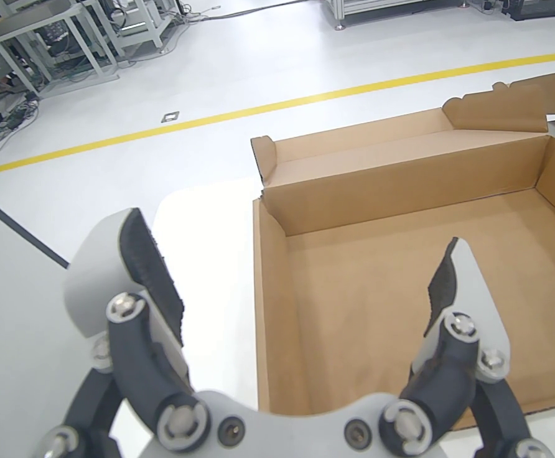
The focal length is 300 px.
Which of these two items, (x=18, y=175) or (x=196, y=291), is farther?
(x=18, y=175)

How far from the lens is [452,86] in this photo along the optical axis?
5.576ft

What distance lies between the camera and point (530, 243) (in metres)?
0.28

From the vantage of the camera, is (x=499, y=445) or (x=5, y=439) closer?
(x=499, y=445)

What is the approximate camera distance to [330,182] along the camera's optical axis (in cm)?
31.4

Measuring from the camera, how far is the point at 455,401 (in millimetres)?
65

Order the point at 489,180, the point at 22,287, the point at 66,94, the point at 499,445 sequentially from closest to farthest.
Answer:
the point at 499,445 < the point at 489,180 < the point at 22,287 < the point at 66,94

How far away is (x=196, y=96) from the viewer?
232.5 centimetres

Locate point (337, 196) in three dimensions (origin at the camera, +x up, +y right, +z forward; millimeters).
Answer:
(36, 66, 324)

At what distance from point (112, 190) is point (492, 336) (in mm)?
2001

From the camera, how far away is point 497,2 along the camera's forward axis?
7.748 feet

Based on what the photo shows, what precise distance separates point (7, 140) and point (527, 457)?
146.91 inches

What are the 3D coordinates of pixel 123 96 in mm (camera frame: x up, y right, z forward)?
(1178, -1376, 2650)

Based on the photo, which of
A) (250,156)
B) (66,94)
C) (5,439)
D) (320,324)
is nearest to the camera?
(320,324)

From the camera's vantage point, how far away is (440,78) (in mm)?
1780

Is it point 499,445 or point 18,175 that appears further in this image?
point 18,175

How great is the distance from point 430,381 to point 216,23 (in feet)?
13.81

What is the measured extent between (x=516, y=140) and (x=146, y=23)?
3.69 metres

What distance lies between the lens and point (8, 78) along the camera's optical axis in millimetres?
3426

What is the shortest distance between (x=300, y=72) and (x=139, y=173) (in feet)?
4.52

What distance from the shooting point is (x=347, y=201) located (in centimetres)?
32.9

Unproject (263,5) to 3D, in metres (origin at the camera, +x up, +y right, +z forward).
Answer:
(2.678, -0.173, 3.450)

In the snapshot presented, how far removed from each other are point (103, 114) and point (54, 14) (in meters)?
1.16
